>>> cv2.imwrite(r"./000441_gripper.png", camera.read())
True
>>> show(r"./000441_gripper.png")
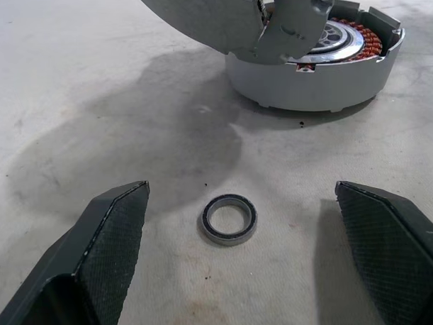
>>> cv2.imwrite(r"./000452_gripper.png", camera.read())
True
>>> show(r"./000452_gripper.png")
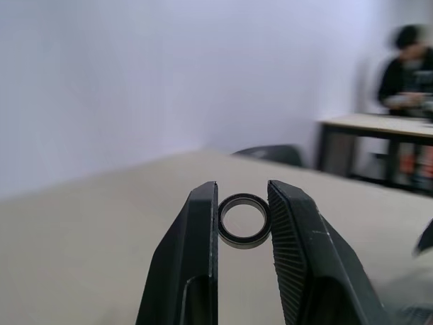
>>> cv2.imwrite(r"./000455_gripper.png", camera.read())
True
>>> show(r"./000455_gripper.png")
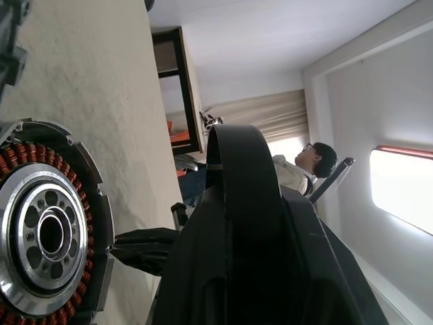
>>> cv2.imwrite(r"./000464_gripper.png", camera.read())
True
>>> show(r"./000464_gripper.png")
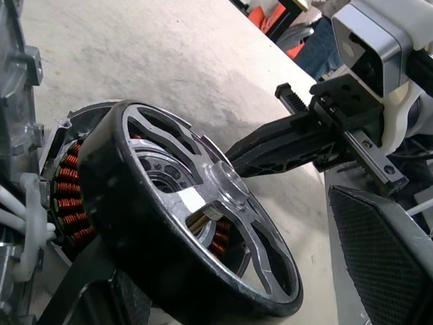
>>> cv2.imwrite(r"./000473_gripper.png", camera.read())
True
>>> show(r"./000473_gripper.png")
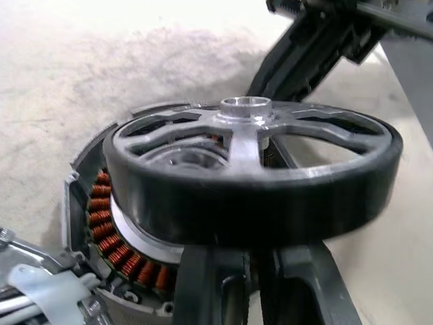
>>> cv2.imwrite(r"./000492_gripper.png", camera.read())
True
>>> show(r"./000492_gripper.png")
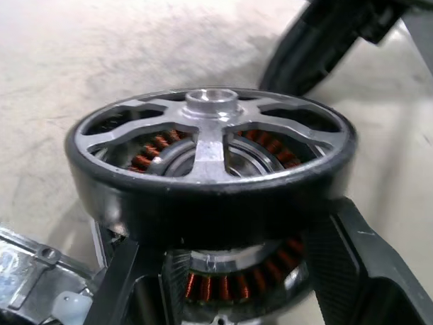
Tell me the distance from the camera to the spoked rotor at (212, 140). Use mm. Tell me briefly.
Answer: Depth: 74 mm.
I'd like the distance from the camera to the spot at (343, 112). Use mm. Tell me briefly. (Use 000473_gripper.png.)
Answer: Its depth is about 87 mm.
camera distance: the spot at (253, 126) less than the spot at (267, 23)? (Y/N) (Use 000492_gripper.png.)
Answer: Y
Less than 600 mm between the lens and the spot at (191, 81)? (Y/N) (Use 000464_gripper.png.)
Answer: Y
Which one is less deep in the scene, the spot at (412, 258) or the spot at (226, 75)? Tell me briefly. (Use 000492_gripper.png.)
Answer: The spot at (412, 258) is nearer.
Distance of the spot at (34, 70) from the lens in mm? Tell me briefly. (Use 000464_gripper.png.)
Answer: 75 mm, roughly.
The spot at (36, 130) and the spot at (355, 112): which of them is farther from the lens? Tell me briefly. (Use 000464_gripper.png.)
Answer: It's the spot at (355, 112).
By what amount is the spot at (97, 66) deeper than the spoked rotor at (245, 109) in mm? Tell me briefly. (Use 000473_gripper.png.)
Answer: 123 mm farther.
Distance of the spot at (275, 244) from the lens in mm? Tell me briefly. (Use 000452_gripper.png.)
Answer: It's 82 mm away.
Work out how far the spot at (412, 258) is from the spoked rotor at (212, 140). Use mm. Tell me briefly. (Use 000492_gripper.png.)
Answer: They're about 111 mm apart.
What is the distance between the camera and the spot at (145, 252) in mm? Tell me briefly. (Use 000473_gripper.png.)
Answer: Around 110 mm.
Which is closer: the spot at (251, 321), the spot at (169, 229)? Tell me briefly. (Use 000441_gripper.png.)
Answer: It's the spot at (251, 321).
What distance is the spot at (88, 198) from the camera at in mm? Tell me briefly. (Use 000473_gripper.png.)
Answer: Its depth is about 124 mm.
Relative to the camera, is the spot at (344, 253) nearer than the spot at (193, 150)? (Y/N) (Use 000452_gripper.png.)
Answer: Y
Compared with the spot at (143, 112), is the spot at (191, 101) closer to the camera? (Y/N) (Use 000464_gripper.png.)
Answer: N
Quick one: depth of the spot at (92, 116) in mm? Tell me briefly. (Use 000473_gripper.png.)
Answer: I'd estimate 172 mm.
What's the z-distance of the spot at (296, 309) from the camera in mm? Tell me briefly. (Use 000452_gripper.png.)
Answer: It's about 65 mm away.
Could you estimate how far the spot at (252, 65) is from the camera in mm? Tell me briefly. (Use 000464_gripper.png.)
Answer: Roughly 396 mm.
